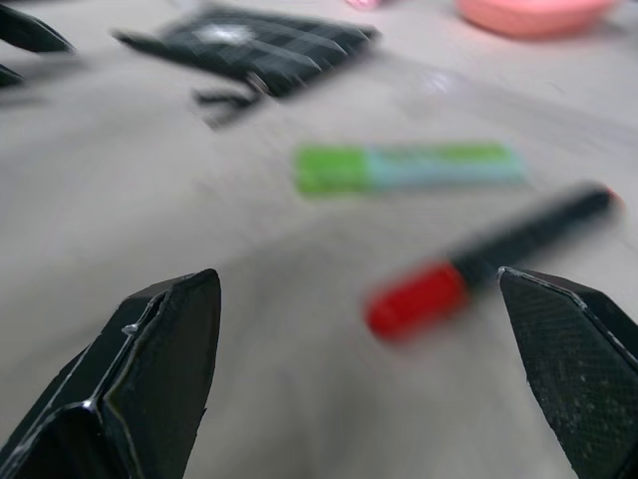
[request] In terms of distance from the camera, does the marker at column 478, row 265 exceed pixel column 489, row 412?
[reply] Yes.
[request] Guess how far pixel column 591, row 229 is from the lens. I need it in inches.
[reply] Approximately 6.4 in.
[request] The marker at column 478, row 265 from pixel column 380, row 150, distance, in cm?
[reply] Approximately 8.2 cm.
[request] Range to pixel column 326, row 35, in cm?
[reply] Approximately 32.7 cm.
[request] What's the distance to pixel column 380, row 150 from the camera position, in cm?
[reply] Approximately 19.4 cm.
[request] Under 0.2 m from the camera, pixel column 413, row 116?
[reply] No.
